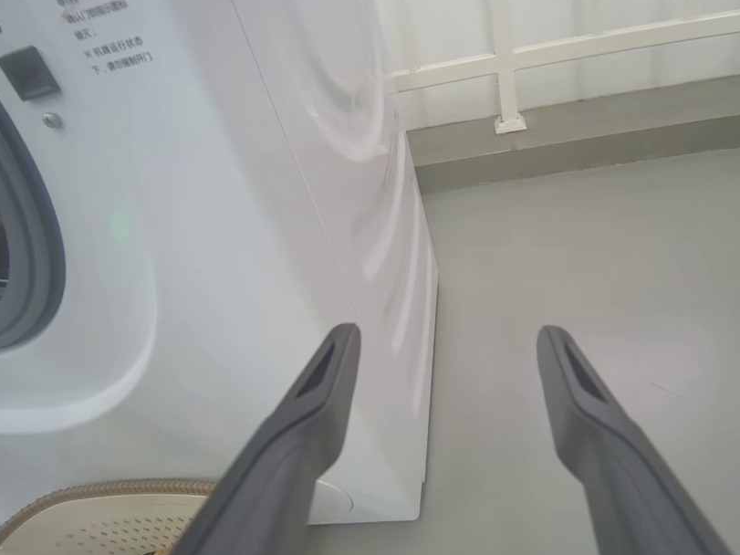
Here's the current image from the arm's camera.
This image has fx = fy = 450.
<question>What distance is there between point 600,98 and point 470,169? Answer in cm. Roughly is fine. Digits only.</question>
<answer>42</answer>
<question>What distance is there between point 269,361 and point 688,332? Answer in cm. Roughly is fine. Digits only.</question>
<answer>54</answer>
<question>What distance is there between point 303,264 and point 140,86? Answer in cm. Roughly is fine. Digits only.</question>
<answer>11</answer>
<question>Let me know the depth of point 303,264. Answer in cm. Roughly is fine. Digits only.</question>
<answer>27</answer>
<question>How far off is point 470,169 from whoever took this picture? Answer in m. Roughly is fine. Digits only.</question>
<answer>1.03</answer>
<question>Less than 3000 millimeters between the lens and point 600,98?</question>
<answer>Yes.</answer>
